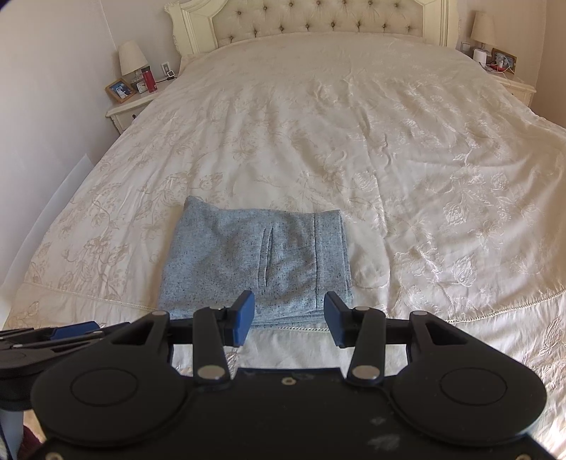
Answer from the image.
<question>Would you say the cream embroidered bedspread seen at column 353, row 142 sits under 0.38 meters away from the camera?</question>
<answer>No.</answer>
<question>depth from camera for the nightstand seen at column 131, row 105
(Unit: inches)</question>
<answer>55.3 inches.</answer>
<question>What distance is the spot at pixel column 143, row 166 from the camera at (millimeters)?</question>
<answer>582 millimeters.</answer>
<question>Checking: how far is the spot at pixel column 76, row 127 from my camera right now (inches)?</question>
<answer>48.4 inches.</answer>
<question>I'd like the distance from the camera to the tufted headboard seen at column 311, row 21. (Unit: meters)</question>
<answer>1.141 meters.</answer>
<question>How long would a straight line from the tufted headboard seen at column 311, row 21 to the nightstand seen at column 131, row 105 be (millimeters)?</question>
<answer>1274 millimeters.</answer>
